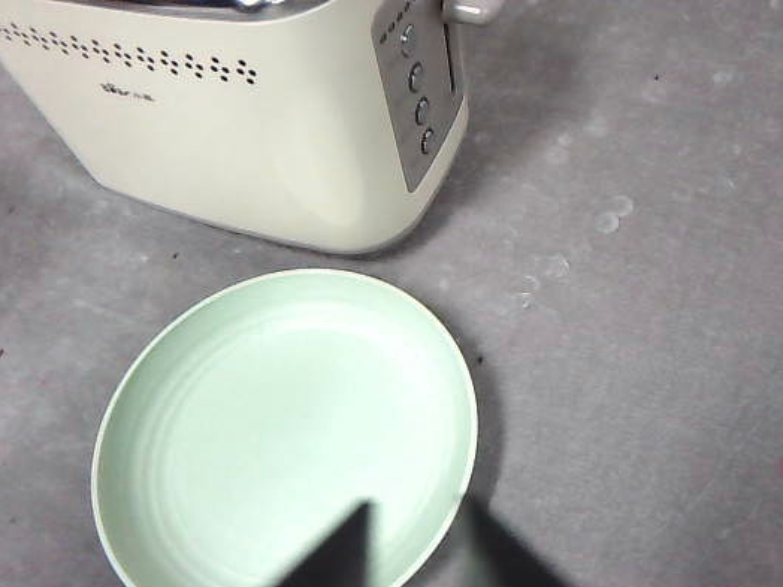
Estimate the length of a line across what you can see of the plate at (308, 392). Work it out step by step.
Actual span ≈ 19.8 cm
Edge pixels: (91, 478), (476, 414)
Apparent span = √((476 - 91)² + (478 - 414)²) = 390 px
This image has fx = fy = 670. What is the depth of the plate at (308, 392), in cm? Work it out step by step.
Depth = focal length × actual span / apparent span = 670 × 19.8 / 390 = 34.0 cm
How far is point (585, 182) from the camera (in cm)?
42.1
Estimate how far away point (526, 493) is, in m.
0.33
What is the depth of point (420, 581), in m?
0.32
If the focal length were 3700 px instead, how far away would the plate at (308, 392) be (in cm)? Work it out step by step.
Depth = focal length × actual span / apparent span = 3700 × 19.8 / 390 = 187.8 cm
